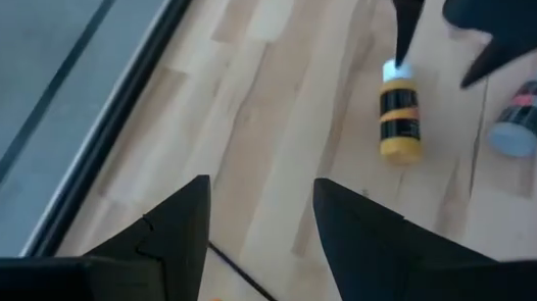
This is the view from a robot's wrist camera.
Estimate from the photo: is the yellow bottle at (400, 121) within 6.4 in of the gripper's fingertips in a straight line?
no
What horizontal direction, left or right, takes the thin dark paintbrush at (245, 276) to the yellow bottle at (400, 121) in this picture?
right
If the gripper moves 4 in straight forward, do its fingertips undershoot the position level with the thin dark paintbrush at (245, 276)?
yes
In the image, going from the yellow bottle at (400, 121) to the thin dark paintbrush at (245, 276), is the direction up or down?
down
